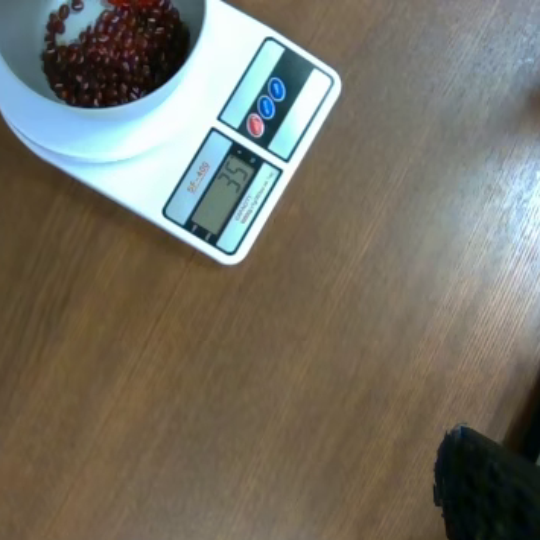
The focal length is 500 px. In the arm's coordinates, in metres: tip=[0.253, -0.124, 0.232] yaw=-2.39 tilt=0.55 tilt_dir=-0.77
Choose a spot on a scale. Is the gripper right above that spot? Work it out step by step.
Scale: at (195, 162)
Going straight down, the gripper lands at: (224, 356)
Gap right in the image ≈ -0.020 m
Gap up in the image ≈ 0.128 m
Image right, in the arm's axes = (cos(yaw), sin(yaw)) = (cos(-2.39), sin(-2.39)) = (-0.731, -0.683)
Image up, in the arm's axes = (-sin(yaw), cos(yaw)) = (0.683, -0.731)
Move = gap right * image right + gap up * image up = -0.020 * (-0.731, -0.683) + 0.128 * (0.683, -0.731) = (0.102, -0.080) m
Target = tip + move = (0.253, -0.124) + (0.102, -0.080) = (0.355, -0.204) m
Length of the move = sqrt(0.102^2 + (-0.080)^2) = 0.130 m
Lined up (within 0.02 m)? 0.130 >= 0.02, so no
